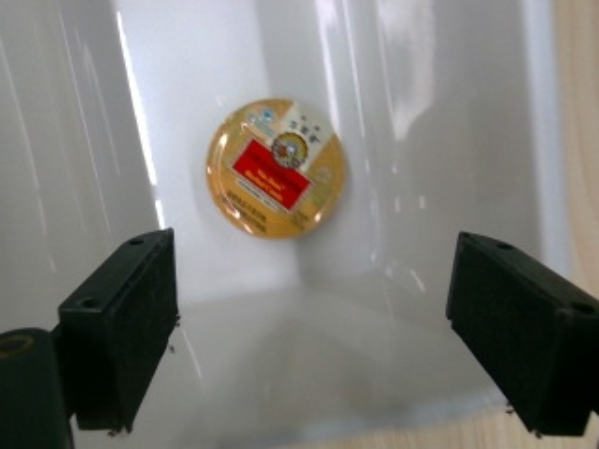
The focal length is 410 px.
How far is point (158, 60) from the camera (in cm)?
21.6
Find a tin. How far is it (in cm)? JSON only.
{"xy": [279, 169], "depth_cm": 20.0}
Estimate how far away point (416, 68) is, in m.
0.22
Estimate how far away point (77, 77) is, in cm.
21.5
